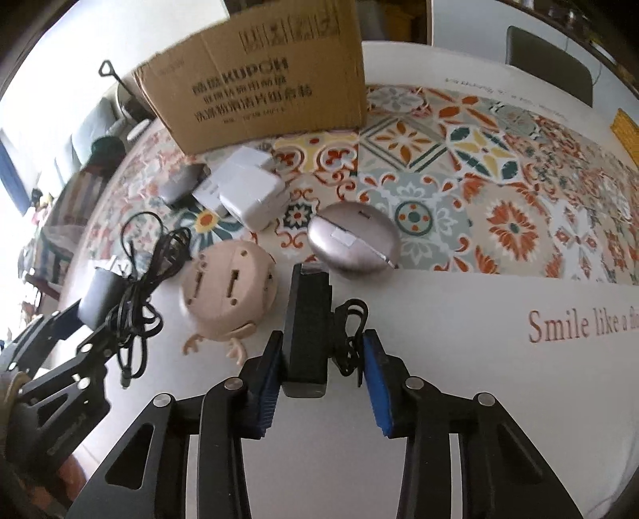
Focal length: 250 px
**Question:** Considering the gripper fingers open to 4.6 cm, is the silver mouse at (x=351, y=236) narrow enough to fit between them? True or false?
**Answer:** false

**Question:** Keeping the beige round toy where it is, which way must the silver mouse be moved to reach it, right or left?
**Answer:** left

**Question:** If you start at the silver mouse and move toward the cardboard box at (x=282, y=67) in the picture, do you go down or up?
**Answer:** up

**Question:** Which way does the beige round toy have to go in the picture to reach the cardboard box at (x=282, y=67)? Up or down?
**Answer:** up

